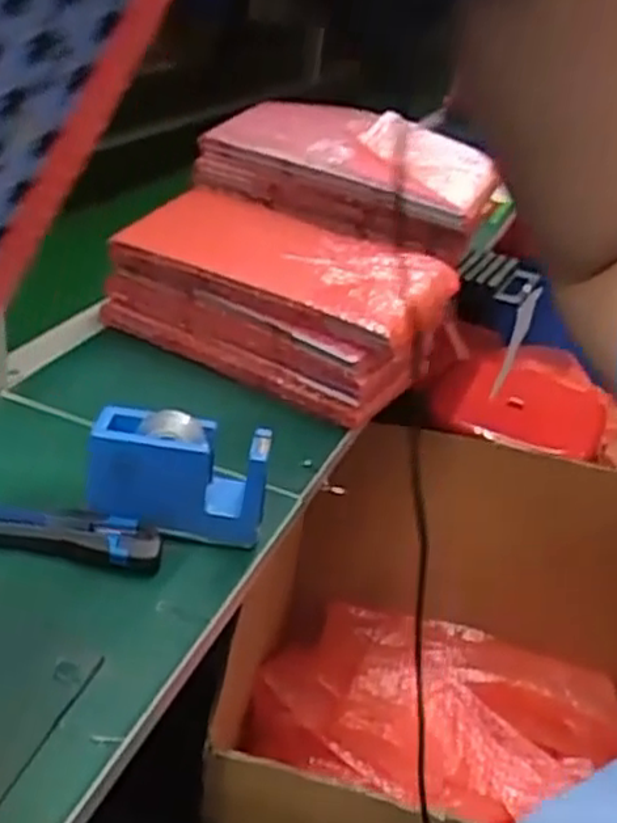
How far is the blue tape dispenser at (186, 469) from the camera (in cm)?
63.4
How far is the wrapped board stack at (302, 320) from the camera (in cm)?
90.1
